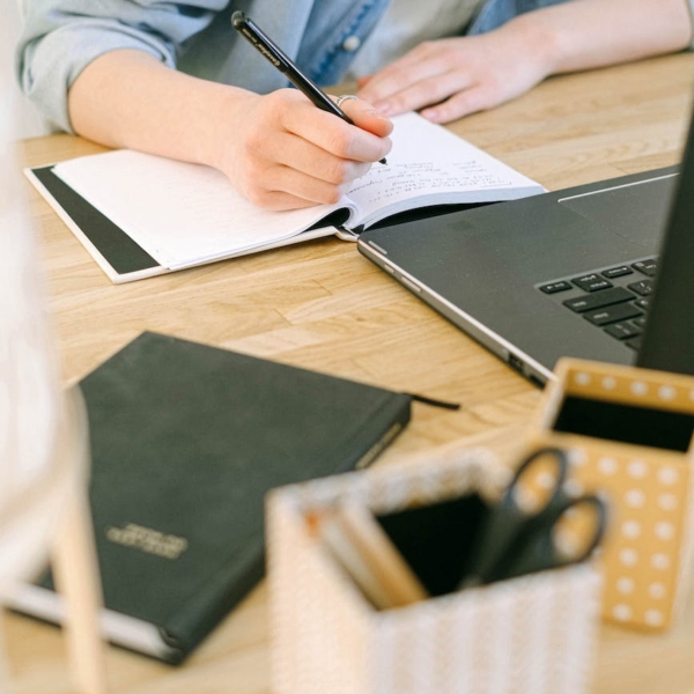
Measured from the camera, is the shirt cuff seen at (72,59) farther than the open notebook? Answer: yes
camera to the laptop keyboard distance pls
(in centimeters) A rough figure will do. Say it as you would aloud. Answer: eighty-four centimetres
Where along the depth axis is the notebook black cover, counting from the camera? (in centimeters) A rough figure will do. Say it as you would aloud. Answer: seventy-one centimetres
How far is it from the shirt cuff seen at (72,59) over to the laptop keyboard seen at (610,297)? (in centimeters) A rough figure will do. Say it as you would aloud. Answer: forty-eight centimetres
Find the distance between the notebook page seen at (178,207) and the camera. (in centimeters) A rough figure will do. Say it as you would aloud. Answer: ninety-seven centimetres
